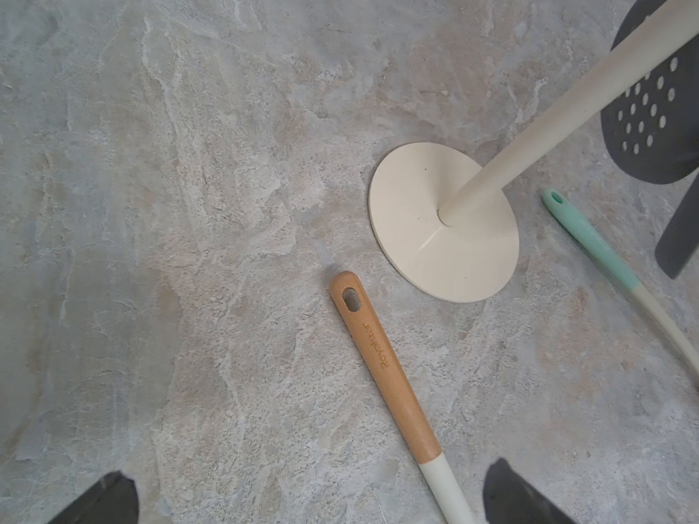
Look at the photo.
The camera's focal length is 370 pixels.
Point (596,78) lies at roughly 20.9 cm from the camera.
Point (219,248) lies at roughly 24.8 cm from the camera.
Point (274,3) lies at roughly 34.8 cm from the camera.
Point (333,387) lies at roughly 24.2 cm from the camera.
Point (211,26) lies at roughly 31.3 cm from the camera.
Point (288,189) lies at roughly 28.3 cm from the camera.
